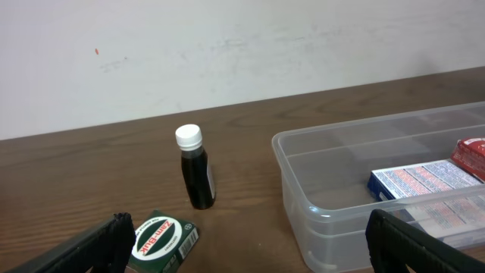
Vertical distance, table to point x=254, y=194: 0 mm.
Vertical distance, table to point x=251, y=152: 0 mm.
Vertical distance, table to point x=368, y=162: 37 mm.
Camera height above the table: 264 mm.
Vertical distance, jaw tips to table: 184 mm.
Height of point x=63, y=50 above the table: 176 mm.
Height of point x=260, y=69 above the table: 81 mm.
